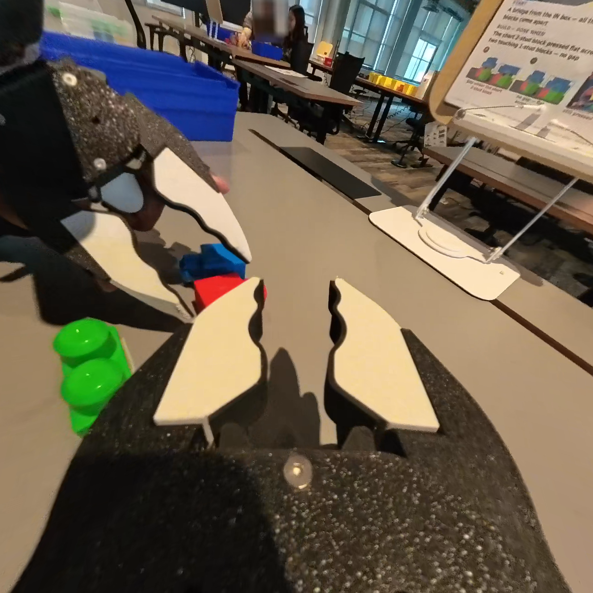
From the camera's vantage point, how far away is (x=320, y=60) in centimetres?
460.8

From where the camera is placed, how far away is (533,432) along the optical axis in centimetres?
21.3

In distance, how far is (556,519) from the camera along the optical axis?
6.71 inches

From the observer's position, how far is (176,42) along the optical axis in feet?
12.567

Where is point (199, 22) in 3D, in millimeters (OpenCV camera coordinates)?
(-1778, -5033, 4568)

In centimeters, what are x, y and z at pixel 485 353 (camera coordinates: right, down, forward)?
(20.2, 6.1, 26.5)

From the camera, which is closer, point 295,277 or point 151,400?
point 151,400

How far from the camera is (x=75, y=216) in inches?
5.69

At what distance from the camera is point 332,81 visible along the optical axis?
8.882 ft

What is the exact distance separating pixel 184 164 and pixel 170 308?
0.099 m

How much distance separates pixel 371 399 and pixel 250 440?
0.128 metres

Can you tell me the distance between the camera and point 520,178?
1.402 m

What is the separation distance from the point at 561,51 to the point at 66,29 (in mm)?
2016

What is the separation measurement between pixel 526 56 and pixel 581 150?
0.144 m

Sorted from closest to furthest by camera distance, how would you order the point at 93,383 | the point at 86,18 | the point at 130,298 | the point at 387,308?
the point at 93,383, the point at 130,298, the point at 387,308, the point at 86,18

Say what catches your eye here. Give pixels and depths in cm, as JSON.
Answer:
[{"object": "blue bin", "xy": [166, 93], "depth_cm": 41.7}]

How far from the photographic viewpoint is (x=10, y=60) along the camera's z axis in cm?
10.0

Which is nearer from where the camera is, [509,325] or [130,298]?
[130,298]
